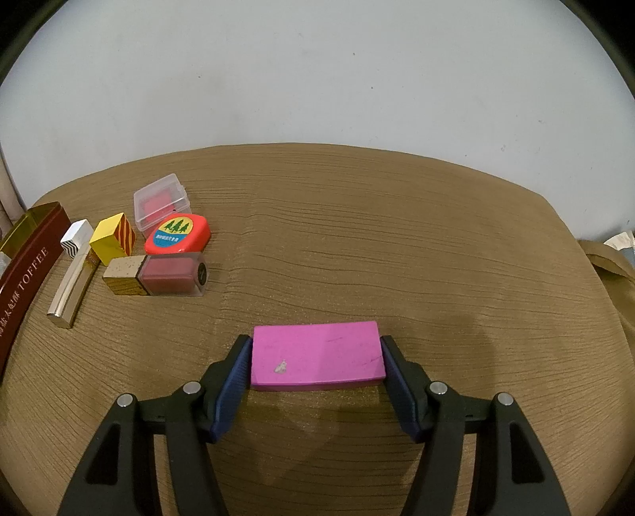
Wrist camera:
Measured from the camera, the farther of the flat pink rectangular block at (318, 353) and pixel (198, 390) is the flat pink rectangular block at (318, 353).
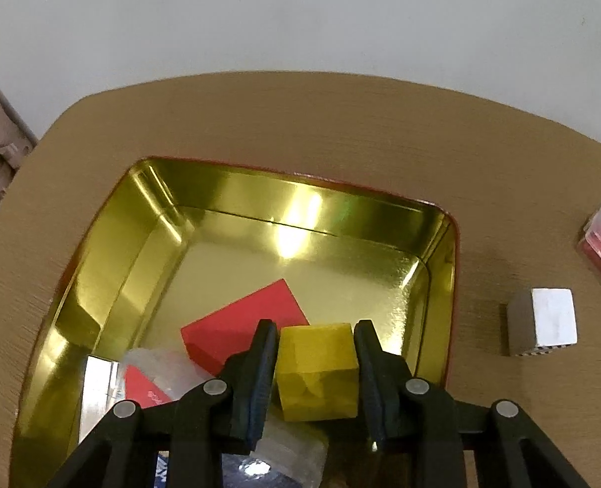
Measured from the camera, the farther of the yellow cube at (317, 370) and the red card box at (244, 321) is the red card box.
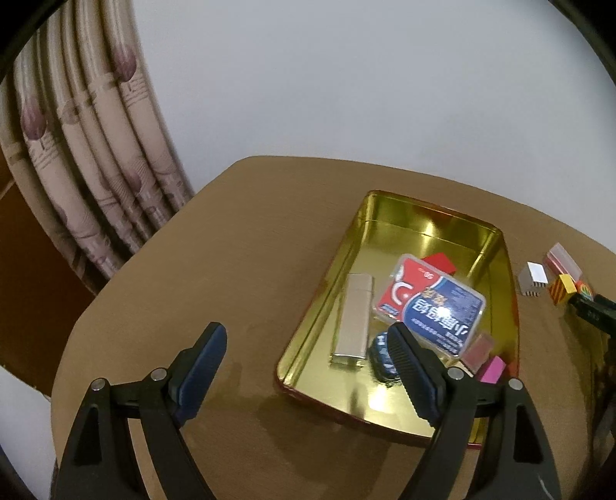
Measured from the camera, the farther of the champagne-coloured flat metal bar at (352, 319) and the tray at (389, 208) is the tray.
